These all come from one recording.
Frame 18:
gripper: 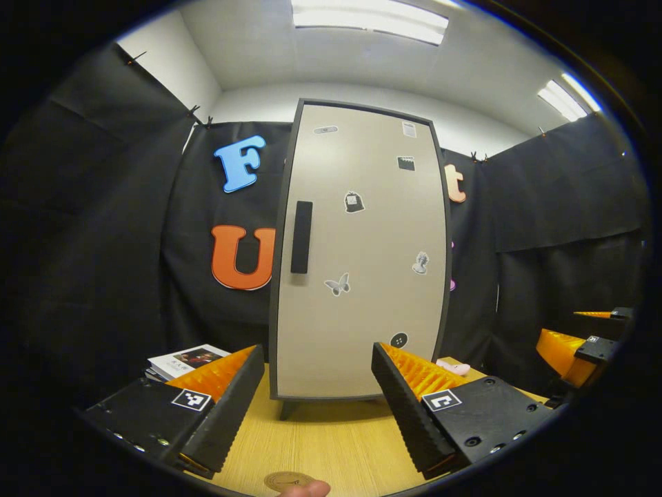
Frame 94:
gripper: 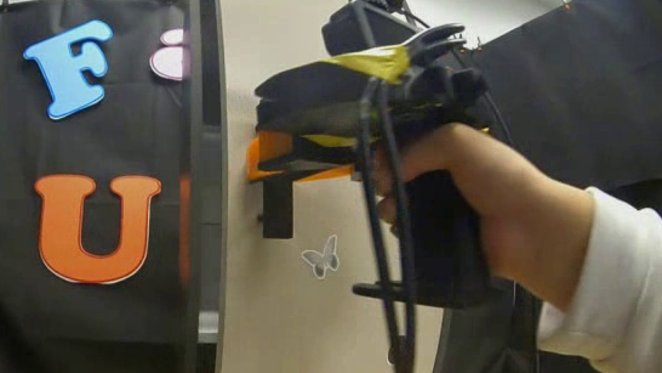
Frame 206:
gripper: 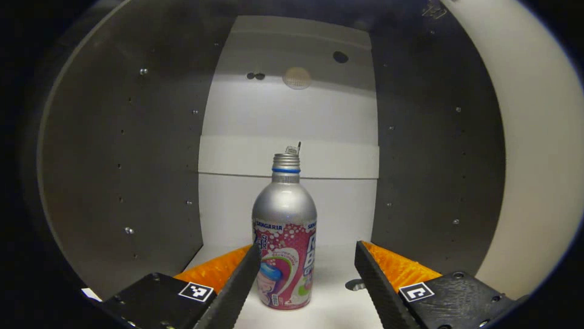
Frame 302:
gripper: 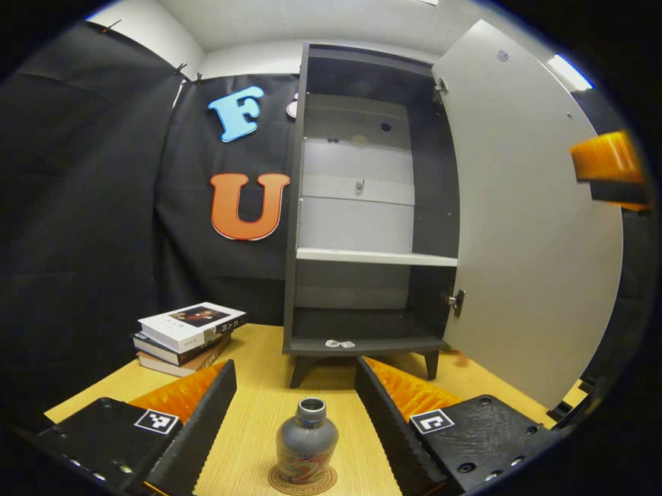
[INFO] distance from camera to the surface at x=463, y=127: 0.399 m
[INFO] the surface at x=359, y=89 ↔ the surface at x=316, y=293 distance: 0.713 m
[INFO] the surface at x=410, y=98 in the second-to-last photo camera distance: 0.232 m
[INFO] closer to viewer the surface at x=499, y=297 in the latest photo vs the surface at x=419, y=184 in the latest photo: the surface at x=499, y=297 in the latest photo
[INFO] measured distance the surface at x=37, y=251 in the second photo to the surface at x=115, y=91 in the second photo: 0.489 m
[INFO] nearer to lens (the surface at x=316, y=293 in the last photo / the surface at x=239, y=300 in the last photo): the surface at x=316, y=293 in the last photo
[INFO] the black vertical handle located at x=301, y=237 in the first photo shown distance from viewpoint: 0.397 m
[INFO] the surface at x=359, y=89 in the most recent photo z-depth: 0.595 m
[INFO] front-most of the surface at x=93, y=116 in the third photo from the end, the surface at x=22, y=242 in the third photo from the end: the surface at x=22, y=242 in the third photo from the end
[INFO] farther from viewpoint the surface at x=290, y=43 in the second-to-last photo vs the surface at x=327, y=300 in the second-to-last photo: the surface at x=290, y=43 in the second-to-last photo
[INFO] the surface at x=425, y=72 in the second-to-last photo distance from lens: 0.190 m
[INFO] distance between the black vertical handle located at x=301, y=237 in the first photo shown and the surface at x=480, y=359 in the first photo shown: 1.138 m
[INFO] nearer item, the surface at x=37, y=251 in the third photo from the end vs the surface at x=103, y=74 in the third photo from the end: the surface at x=37, y=251 in the third photo from the end
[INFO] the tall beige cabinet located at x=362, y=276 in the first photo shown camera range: 0.412 m
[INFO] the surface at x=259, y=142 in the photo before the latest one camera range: 0.301 m
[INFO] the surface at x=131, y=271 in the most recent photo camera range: 0.611 m
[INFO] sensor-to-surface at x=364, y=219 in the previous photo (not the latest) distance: 0.322 m
